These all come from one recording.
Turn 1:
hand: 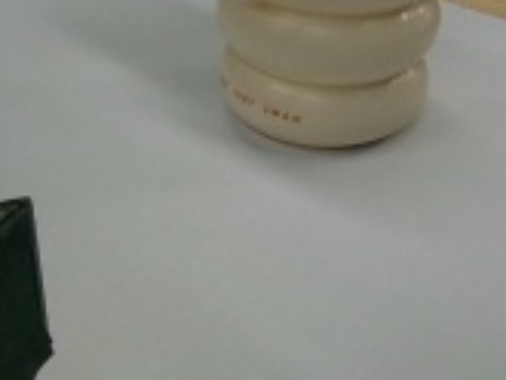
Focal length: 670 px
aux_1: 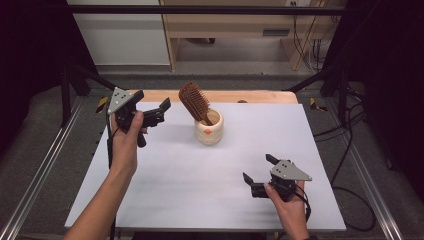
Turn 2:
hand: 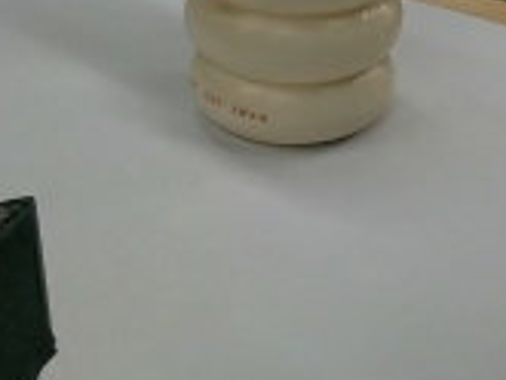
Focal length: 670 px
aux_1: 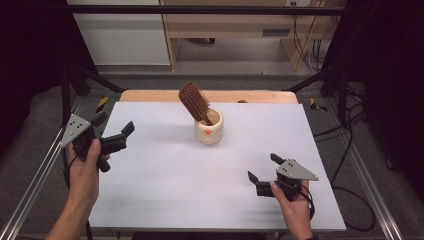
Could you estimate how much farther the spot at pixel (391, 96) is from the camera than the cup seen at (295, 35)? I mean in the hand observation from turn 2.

0.076 m

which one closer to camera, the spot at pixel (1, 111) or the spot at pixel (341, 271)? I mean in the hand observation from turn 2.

The spot at pixel (341, 271)

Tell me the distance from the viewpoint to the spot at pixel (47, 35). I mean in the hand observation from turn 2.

0.420 m

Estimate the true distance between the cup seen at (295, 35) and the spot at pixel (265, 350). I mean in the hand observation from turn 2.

0.132 m

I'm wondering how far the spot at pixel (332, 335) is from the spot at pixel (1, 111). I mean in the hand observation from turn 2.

0.215 m

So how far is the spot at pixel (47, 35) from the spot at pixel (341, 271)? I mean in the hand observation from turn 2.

0.265 m

